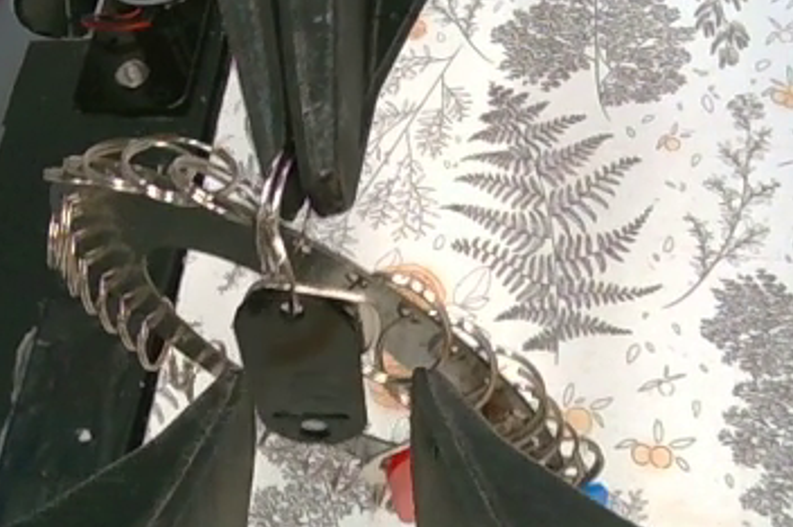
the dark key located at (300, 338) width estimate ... 2.1 centimetres
